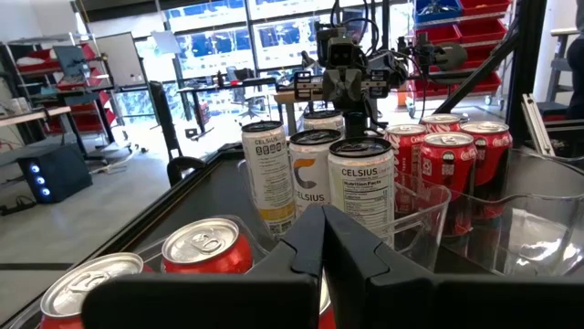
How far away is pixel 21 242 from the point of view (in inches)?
89.25

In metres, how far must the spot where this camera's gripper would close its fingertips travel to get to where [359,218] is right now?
0.196

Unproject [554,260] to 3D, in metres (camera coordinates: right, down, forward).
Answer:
(0.279, 0.101, 0.315)

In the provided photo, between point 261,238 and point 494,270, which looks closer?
point 494,270

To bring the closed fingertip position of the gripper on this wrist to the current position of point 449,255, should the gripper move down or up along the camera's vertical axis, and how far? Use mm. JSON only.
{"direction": "down", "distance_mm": 88}

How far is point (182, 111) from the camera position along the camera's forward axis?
4.231m

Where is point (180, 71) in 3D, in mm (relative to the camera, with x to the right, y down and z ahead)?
(-1631, -1342, 4174)

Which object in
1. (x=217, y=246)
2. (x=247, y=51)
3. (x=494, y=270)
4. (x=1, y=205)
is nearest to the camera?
(x=217, y=246)

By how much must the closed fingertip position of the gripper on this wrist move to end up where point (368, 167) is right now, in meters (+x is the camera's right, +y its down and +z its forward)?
(0.058, -0.018, 0.167)

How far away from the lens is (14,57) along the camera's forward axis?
3315 millimetres

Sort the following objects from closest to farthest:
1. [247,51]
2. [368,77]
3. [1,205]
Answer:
[368,77]
[1,205]
[247,51]

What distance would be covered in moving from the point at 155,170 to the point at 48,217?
3.461 feet

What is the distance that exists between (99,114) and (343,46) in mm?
3922

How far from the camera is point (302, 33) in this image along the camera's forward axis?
4000 mm

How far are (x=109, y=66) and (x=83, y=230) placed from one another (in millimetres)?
2091

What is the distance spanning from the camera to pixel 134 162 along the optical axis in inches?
148.17

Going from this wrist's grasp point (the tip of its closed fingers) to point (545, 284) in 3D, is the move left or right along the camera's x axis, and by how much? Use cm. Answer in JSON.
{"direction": "right", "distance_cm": 2.0}

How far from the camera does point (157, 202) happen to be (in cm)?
56.5

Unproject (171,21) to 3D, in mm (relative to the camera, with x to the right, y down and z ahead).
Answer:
(-1736, -2025, 4099)

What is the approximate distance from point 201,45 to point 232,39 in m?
0.457

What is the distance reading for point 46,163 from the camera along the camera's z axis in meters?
2.861

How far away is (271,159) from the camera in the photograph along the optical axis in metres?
0.397

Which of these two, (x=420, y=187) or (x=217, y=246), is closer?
(x=217, y=246)

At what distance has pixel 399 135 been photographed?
40.5 cm

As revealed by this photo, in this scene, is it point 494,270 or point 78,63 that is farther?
point 78,63

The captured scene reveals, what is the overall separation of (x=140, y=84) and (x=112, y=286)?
153.16 inches

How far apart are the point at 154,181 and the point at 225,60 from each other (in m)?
2.084
